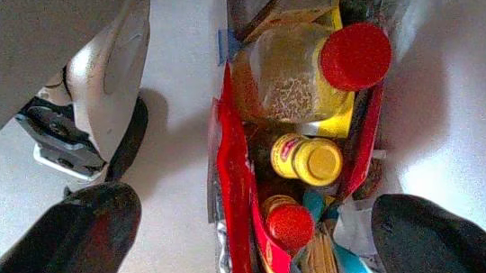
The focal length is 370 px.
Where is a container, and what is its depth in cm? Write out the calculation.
Location: (312, 160)
Endpoints: (302, 179), (310, 139)
Size in the image = √((310 − 302)² + (179 − 139)²) = 41 px
Actual size ≈ 2.7 cm
Depth = focal length × actual size ÷ size in the image = 370 × 2.7 ÷ 41 = 24.4 cm
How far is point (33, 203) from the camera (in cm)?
58.0
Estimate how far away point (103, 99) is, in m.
0.234
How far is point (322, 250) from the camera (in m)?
0.273
